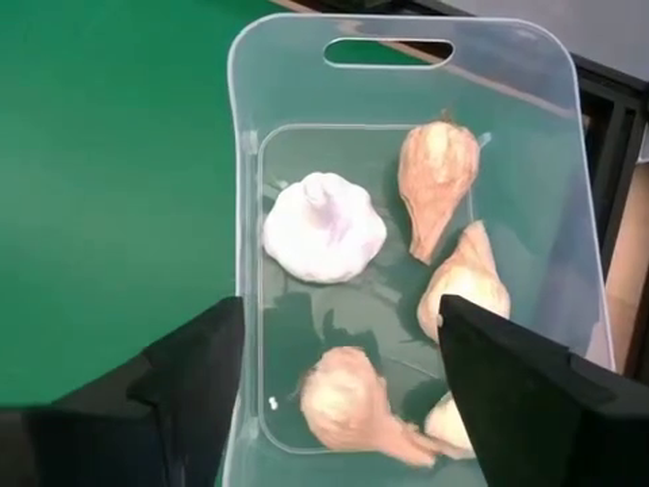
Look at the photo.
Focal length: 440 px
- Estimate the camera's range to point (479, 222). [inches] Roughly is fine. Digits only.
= 9
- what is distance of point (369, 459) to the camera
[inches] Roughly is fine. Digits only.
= 9
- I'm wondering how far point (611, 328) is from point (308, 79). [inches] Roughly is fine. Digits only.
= 8
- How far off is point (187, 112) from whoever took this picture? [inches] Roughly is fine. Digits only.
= 9
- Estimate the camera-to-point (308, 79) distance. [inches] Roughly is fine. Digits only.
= 8
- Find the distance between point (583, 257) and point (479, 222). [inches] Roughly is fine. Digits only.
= 2
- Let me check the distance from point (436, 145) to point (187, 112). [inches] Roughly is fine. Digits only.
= 5
